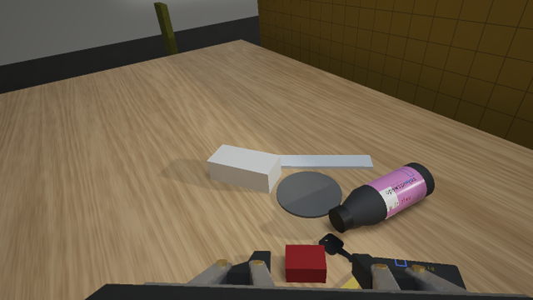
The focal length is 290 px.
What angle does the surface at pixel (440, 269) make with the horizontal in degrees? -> 0 degrees
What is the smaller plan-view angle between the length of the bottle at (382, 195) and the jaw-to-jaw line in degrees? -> 30 degrees
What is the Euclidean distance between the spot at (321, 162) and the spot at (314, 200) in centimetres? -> 8.6 centimeters
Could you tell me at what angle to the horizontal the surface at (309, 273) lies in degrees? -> 90 degrees
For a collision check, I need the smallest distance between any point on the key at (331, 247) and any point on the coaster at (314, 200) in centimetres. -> 2.9 centimeters
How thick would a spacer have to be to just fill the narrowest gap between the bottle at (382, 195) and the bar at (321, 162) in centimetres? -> 4.6 centimeters
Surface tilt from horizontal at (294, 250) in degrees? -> 0 degrees
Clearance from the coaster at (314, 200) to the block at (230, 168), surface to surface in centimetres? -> 0.7 centimeters
